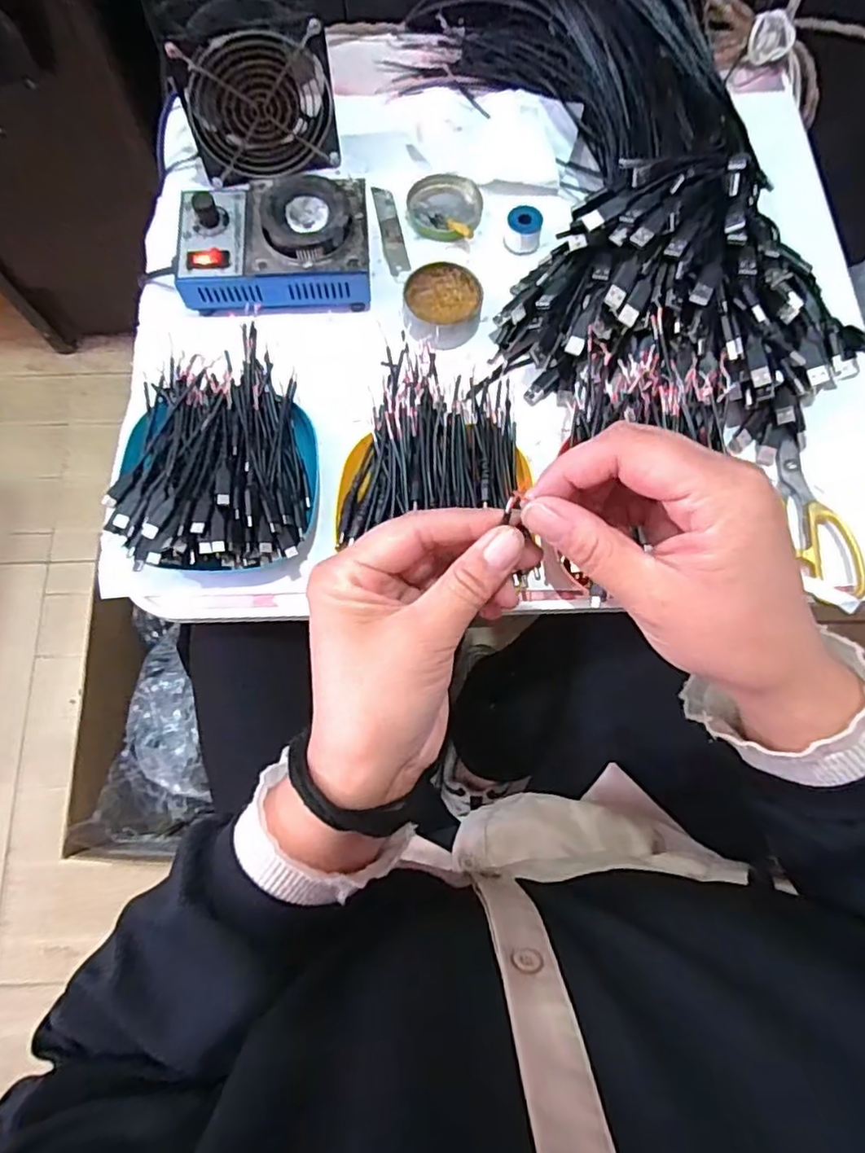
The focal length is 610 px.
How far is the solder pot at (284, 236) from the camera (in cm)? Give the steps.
Endpoints: (177, 246), (369, 246)
Actual span ≈ 15.5 cm
Span in the image = 369 - 177 = 192 px
Depth = focal length × actual span / span in the image = 610 × 15.5 / 192 = 49.2 cm
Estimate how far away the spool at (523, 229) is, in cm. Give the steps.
Endpoints: (523, 204), (523, 255)
Actual span ≈ 4.3 cm
Span in the image = 255 - 204 = 51 px
Depth = focal length × actual span / span in the image = 610 × 4.3 / 51 = 51.4 cm
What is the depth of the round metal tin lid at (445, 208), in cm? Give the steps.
Endpoints: (406, 204), (483, 204)
Actual span ≈ 6.9 cm
Span in the image = 483 - 406 = 77 px
Depth = focal length × actual span / span in the image = 610 × 6.9 / 77 = 54.7 cm
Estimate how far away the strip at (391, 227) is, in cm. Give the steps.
Endpoints: (379, 187), (401, 277)
Actual span ≈ 8.1 cm
Span in the image = √((401 - 379)² + (277 - 187)²) = 93 px
Depth = focal length × actual span / span in the image = 610 × 8.1 / 93 = 53.1 cm
